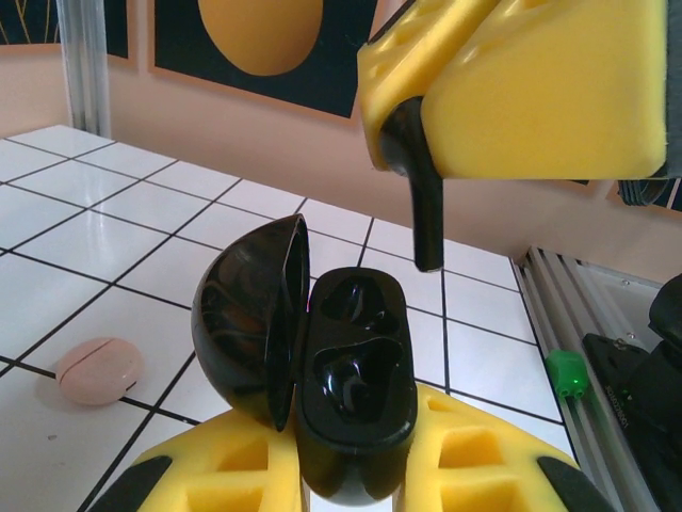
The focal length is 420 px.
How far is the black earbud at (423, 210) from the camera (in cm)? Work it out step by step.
True size ≈ 3.2 cm
Edge pixels: (397, 108), (439, 269)
Size in the image = sqrt((439 - 397)^2 + (269 - 108)^2) = 166 px
Depth = focal length * true size / size in the image = 420 * 3.2 / 166 = 8.1 cm
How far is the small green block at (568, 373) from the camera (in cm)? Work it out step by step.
True size ≈ 4.6 cm
Edge pixels: (561, 350), (577, 400)
Size in the image = sqrt((577 - 561)^2 + (400 - 350)^2) = 52 px
Depth = focal length * true size / size in the image = 420 * 4.6 / 52 = 37.2 cm
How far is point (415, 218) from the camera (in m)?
0.080
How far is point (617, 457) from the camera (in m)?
0.332
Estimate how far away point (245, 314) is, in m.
0.064
